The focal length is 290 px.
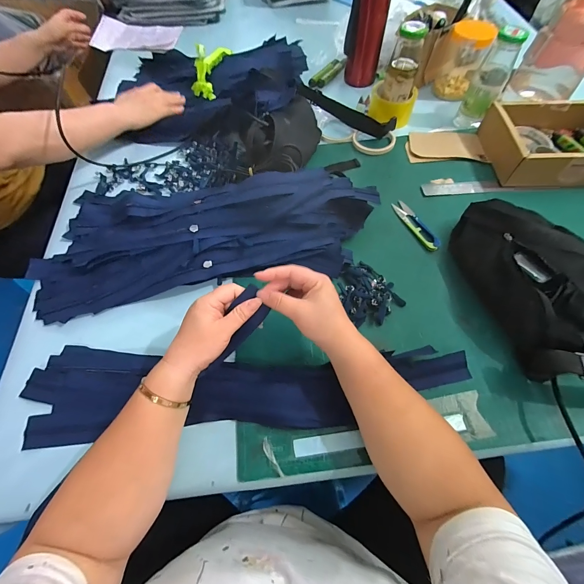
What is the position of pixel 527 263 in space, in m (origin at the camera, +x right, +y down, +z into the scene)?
(0.315, -0.038, 0.392)

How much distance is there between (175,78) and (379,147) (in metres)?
0.517

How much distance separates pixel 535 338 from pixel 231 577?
427 mm

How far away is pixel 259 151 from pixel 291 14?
0.738m

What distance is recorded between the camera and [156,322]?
17.36 inches

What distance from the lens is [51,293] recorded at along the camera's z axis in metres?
0.460

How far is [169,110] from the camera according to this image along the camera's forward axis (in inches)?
24.73

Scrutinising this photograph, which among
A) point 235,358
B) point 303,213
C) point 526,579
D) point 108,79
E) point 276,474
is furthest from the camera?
point 108,79

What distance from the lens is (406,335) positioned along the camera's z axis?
427 mm

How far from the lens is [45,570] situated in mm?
243

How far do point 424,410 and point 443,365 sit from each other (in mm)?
112

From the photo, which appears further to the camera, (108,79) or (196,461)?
(108,79)

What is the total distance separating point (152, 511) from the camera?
1.048ft

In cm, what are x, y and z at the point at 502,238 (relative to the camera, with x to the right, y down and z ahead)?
(30.0, -7.6, 41.8)

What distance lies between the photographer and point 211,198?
486 millimetres

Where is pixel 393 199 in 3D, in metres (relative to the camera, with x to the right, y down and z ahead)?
(0.189, -0.172, 0.546)

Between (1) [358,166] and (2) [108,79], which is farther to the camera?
(2) [108,79]

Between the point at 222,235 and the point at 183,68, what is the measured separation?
0.552 m

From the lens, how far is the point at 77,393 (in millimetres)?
398

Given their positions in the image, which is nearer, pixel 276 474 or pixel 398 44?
pixel 276 474

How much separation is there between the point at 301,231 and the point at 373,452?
33.2 centimetres

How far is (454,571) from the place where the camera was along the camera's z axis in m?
0.238

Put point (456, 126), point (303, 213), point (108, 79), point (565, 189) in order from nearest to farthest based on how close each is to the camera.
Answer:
point (303, 213) < point (565, 189) < point (456, 126) < point (108, 79)
